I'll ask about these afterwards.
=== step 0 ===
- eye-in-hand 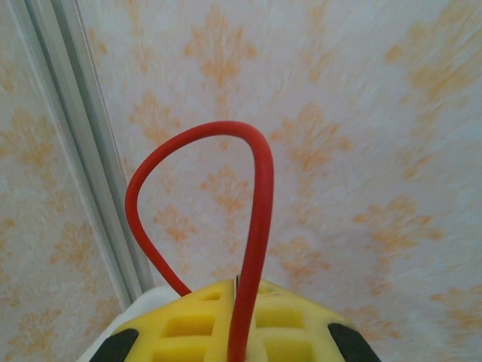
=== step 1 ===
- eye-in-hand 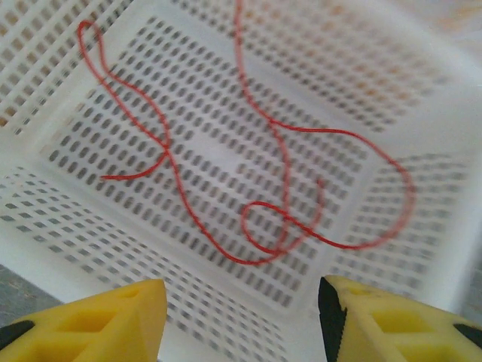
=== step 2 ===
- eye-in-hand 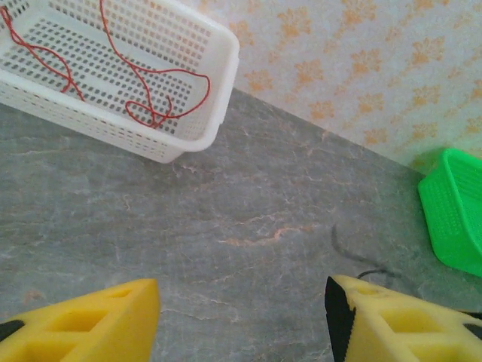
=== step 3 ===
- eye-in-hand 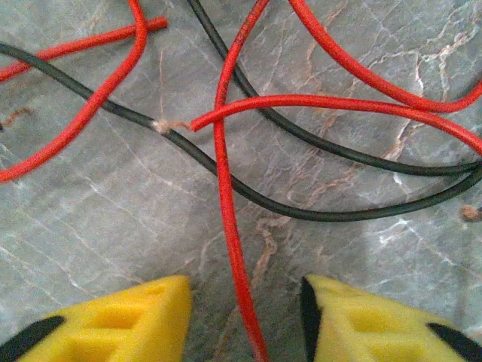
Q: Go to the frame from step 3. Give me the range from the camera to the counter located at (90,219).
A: Roughly 0.095 meters.
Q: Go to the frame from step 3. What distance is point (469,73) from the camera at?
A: Roughly 0.100 meters.
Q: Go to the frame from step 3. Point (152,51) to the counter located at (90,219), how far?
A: Roughly 0.059 meters.
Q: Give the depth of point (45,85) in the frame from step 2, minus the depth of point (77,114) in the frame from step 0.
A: 0.135 meters.
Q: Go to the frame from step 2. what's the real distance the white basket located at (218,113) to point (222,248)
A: Roughly 0.183 meters.
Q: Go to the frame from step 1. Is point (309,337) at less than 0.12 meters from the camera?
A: No.
